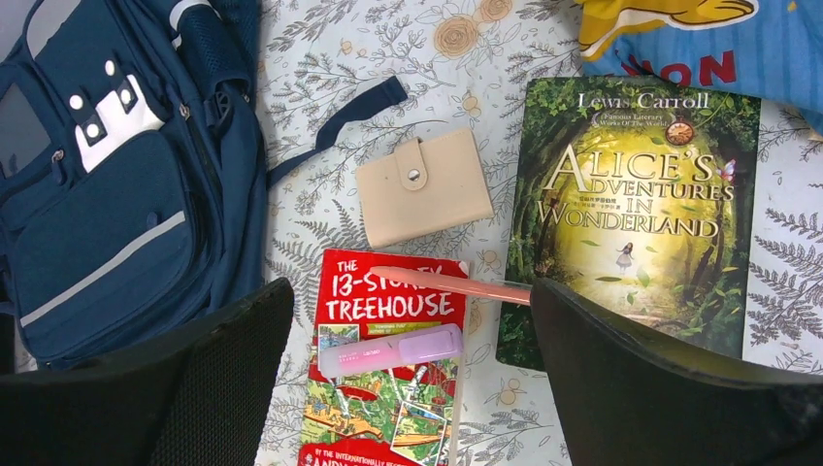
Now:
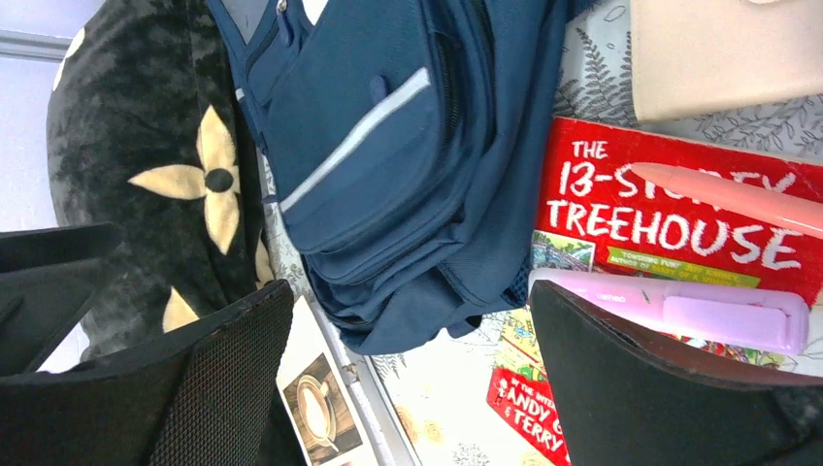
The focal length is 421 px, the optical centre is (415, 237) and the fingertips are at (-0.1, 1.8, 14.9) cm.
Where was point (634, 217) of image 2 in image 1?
[377, 302]
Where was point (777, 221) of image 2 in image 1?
[439, 287]
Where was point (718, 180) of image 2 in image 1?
[413, 272]
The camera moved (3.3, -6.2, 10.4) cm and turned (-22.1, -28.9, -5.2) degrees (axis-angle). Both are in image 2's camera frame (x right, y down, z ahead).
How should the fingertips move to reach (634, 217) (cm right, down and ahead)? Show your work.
Same point in image 1: (377, 302)
Lens distortion: small
Without the rotation = (377, 302) rotated by (22.1, 28.9, 5.2) degrees = (606, 139)
Shift in y = 139 - 217 = -78 px
Pixels from centre = 139 - 237 = -98 px
Depth = (focal length · move down - pixels from centre · move ahead) / shift = (421 · (-6.2) - (-98) · 10.4) / (-78) = (-2610.2 - (-1019.2)) / (-78) = -1591 / (-78) = 20.4 cm
Right of the camera = (x - centre x) · depth / focal length = (634 - 415) · 20.4 / 421 = 10.6 cm
Down from the camera = (y - centre y) · depth / focal length = (217 - 237) · 20.4 / 421 = -1.0 cm
Offset = (right, down, depth) - fingertips = (10.6, -1.0, 20.4) - (-0.1, 1.8, 14.9) = (10.7, -2.8, 5.5) cm
Between the fingers? no
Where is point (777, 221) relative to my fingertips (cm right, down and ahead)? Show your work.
Same point in image 1: (439, 287)
Lens distortion: small
Without the rotation = (439, 287) rotated by (22.1, 28.9, 5.2) degrees = (690, 126)
Shift in y = 126 - 221 = -95 px
Pixels from centre = 126 - 237 = -111 px
Depth = (focal length · move down - pixels from centre · move ahead) / shift = (421 · (-6.2) - (-111) · 10.4) / (-95) = (-2610.2 - (-1154.4)) / (-95) = -1455.8 / (-95) = 15.3 cm
Right of the camera ≈ 13.4 cm
Down from the camera ≈ -0.6 cm
Offset = (right, down, depth) - fingertips = (13.4, -0.6, 15.3) - (-0.1, 1.8, 14.9) = (13.5, -2.4, 0.4) cm
Between the fingers? no
